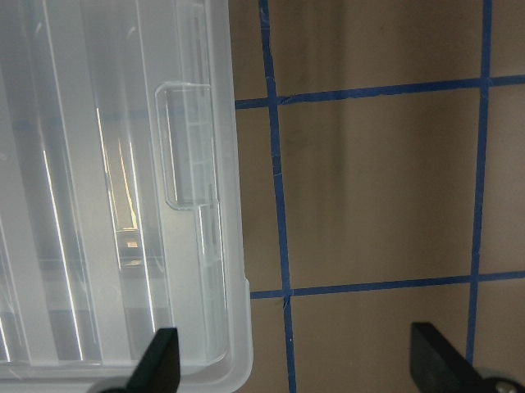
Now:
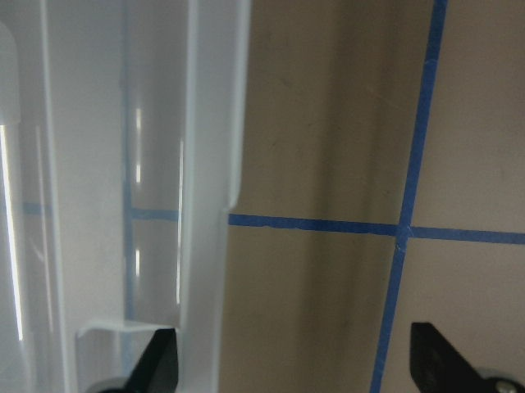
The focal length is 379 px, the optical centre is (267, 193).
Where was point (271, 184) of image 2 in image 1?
[382, 60]
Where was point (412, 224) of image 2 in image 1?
[490, 76]
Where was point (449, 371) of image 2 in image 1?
on the gripper
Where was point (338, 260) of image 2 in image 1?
[438, 114]
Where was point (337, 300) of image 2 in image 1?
[440, 147]
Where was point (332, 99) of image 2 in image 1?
out of view
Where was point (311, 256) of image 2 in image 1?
[417, 114]
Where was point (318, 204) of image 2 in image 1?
[418, 70]
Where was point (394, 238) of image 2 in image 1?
[478, 89]
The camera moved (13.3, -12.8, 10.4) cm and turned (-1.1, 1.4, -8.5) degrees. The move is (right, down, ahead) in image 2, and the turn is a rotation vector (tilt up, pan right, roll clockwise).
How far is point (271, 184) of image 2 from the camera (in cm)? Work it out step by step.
In image 1: (382, 60)
Lens distortion: small
Without the rotation = (382, 60) rotated by (1.1, -1.4, 8.5) degrees = (392, 71)
Disparity in x = 392 - 271 = 121 px
Pixels from centre = 392 - 267 = 125 px
Depth = (focal length · move right - pixels from centre · move ahead) / disparity = (379 · 13.3 - 125 · 10.4) / 121 = (5040.7 - 1300) / 121 = 3740.7 / 121 = 30.9 cm
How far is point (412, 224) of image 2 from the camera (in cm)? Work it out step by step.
In image 1: (490, 76)
Lens distortion: small
Without the rotation = (490, 76) rotated by (1.1, -1.4, 8.5) degrees = (494, 103)
Disparity in y = 103 - 224 = -121 px
Pixels from centre = 103 - 193 = -90 px
Depth = (focal length · move down - pixels from centre · move ahead) / disparity = (379 · (-12.8) - (-90) · 10.4) / (-121) = (-4851.2 - (-936)) / (-121) = -3915.2 / (-121) = 32.4 cm
